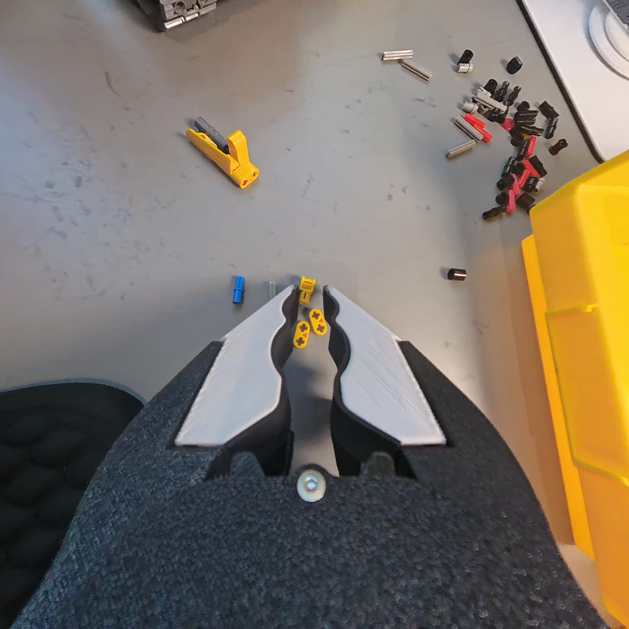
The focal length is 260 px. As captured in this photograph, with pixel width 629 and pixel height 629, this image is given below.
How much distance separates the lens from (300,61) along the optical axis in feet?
0.605

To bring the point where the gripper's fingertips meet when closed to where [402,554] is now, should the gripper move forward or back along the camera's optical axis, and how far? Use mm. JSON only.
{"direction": "back", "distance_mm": 110}

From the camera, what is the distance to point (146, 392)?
0.137 metres

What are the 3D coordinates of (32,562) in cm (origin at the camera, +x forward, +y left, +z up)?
(10.3, 11.0, -9.7)

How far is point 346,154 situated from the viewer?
0.580ft

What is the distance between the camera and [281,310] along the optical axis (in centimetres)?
11.2

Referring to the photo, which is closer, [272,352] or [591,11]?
[272,352]

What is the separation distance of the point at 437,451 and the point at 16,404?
0.167 metres

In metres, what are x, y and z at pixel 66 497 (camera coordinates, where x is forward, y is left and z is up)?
(0.109, 0.102, -0.075)

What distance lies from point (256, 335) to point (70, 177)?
0.155 metres

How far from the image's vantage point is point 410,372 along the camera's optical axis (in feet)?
0.270

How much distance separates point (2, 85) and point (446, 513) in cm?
28.7

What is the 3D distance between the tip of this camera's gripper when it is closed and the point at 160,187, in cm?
11.0

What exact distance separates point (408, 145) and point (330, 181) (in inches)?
2.55

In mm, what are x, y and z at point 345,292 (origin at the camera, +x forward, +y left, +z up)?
(161, -19, 13)

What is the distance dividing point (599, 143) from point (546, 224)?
5.31 inches

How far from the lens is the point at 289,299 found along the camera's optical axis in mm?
123

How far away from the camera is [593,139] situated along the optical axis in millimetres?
202

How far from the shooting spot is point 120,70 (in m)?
0.166

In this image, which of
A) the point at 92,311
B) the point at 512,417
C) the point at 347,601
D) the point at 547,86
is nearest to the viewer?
the point at 347,601

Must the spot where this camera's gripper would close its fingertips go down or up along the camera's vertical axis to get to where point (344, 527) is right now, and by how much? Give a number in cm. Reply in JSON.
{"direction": "down", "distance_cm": 5.2}

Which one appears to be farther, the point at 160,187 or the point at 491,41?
the point at 491,41

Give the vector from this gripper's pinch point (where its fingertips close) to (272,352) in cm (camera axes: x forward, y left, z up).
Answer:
(-6.2, 1.5, -2.7)

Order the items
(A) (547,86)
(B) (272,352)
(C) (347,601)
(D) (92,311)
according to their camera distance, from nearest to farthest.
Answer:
(C) (347,601) → (B) (272,352) → (D) (92,311) → (A) (547,86)

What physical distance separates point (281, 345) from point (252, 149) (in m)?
0.139

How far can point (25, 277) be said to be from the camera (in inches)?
5.46

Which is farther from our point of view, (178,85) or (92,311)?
(178,85)
